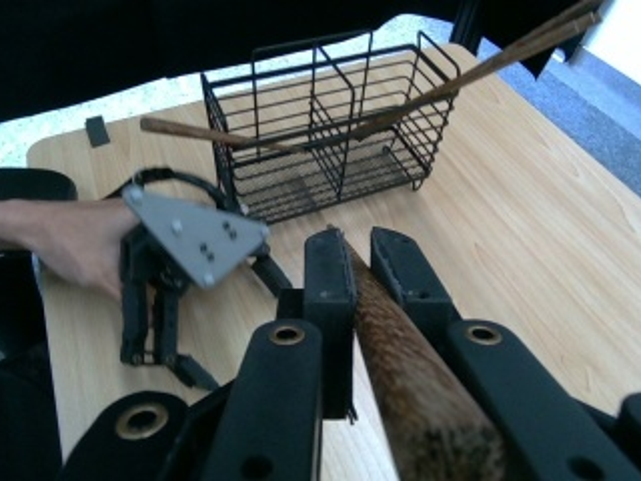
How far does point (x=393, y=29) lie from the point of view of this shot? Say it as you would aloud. One hundred seventy-three centimetres
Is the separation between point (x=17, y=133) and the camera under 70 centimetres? No
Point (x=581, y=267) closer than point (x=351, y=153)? Yes
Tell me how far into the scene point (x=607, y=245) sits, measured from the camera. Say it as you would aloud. Forty-four centimetres
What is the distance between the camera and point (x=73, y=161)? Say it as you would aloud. Forty-seven centimetres
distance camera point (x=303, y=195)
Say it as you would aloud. Forty-six centimetres
